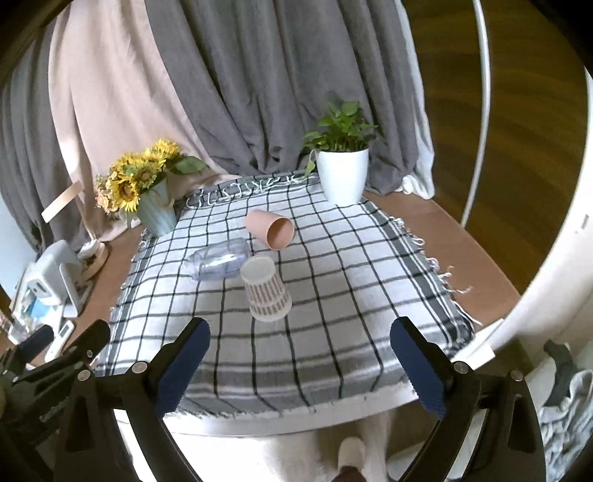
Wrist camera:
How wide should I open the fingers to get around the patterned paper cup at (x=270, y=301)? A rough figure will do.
about 2 inches
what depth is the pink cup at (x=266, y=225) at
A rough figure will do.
about 18 inches
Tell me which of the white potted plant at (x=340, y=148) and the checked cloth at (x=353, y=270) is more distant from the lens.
the white potted plant
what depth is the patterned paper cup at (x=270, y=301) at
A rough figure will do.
about 13 inches
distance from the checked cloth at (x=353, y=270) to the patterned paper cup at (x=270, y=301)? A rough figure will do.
about 7 inches
